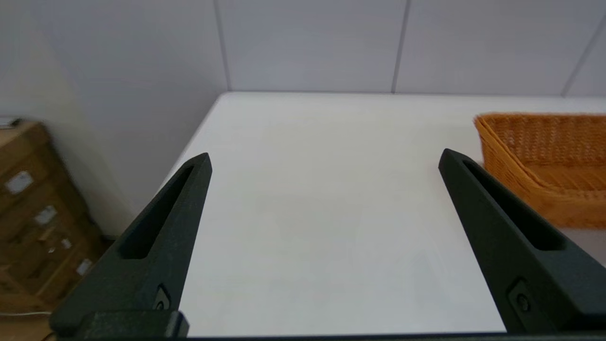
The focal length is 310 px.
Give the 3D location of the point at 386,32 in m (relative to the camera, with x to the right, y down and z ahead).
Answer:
(0.161, -0.291, 0.622)

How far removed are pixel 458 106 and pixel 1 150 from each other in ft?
3.560

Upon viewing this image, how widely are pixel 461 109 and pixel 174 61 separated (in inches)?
25.18

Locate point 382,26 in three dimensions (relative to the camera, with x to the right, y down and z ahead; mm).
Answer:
(152, -300, 615)

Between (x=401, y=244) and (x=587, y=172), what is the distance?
0.363 metres

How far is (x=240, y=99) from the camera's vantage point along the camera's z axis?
2.188 feet

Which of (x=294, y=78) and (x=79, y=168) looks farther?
(x=79, y=168)

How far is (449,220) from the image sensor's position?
40.7 centimetres

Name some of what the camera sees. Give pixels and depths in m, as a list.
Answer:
- basket (544, 157): 0.485 m

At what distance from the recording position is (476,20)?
0.608 metres

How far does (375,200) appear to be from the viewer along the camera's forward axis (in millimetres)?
434

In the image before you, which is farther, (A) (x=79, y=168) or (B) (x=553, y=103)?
(A) (x=79, y=168)

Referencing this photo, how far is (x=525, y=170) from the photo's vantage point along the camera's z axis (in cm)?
35.0

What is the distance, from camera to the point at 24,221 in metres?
0.821

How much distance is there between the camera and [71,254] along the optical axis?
0.997 m

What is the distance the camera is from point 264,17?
1.999 ft

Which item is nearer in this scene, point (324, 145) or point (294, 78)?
point (324, 145)
